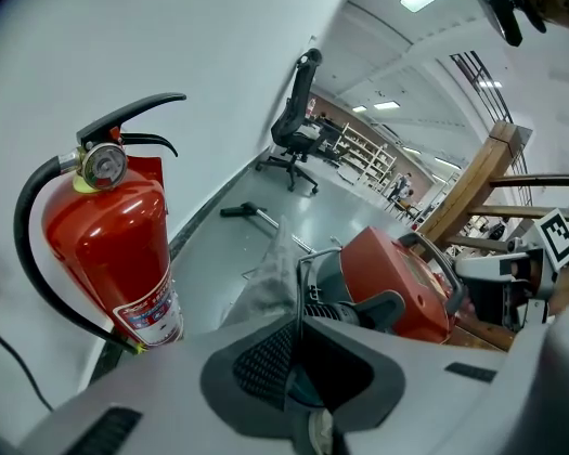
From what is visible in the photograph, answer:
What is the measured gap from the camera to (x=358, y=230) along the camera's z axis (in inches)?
57.38

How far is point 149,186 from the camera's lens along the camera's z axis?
0.143 metres

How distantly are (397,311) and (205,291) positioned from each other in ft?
1.662

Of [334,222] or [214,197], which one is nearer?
[214,197]

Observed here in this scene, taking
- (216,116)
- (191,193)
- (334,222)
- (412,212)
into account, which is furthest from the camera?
(412,212)

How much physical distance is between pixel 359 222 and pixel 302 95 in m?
1.303

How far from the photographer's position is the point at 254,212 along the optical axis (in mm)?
821

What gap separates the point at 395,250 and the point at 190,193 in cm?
56.4

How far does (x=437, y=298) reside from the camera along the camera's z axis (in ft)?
0.484

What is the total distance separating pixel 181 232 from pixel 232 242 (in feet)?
0.716

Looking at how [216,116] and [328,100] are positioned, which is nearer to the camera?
[216,116]

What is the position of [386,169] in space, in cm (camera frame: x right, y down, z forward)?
(340.5, -202.0, 480.4)

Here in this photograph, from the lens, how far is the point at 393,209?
444.8cm

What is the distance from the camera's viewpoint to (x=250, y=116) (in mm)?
770

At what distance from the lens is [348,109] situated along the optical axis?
5005mm

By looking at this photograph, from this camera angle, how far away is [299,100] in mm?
1099

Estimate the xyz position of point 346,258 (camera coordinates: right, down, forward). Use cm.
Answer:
(8.7, 4.3, 21.8)

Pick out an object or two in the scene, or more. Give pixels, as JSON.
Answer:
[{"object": "dust bag", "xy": [264, 278]}]
